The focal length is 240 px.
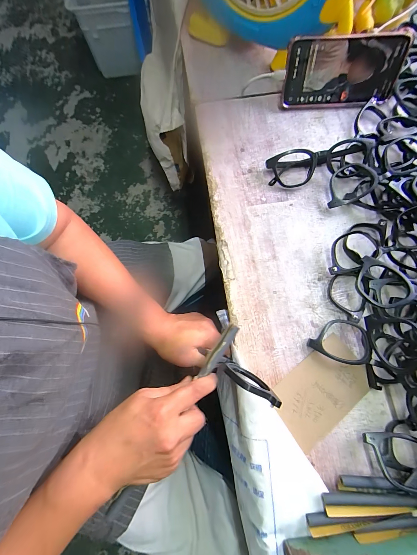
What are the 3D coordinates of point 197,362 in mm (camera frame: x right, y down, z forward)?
(-13, 99, 285)

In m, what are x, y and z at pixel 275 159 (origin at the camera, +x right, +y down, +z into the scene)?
(0.092, -0.161, 0.334)

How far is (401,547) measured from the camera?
222 millimetres

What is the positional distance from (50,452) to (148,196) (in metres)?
1.117

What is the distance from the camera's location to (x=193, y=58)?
17.43 inches

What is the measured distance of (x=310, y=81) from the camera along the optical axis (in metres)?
0.354

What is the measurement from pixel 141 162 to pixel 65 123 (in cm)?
48.0

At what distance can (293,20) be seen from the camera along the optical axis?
33.3cm

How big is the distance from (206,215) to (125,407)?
0.985 m

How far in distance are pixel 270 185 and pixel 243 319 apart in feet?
0.643

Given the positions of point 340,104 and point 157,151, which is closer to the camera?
point 340,104

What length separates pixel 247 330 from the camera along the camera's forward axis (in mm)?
300

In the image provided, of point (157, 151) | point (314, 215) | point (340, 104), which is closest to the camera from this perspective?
point (314, 215)

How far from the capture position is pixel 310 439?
271 millimetres

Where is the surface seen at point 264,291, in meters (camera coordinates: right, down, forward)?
(0.071, 0.018, 0.312)

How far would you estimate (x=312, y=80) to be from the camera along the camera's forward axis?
0.353 meters

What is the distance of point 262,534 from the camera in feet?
0.825

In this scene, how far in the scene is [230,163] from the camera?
35.7 centimetres

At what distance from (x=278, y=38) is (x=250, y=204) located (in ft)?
0.851

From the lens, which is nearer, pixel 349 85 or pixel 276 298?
pixel 276 298

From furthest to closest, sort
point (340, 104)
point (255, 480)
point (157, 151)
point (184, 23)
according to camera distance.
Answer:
point (157, 151)
point (184, 23)
point (340, 104)
point (255, 480)

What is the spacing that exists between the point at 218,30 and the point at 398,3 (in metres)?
0.307

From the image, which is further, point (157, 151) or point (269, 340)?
point (157, 151)
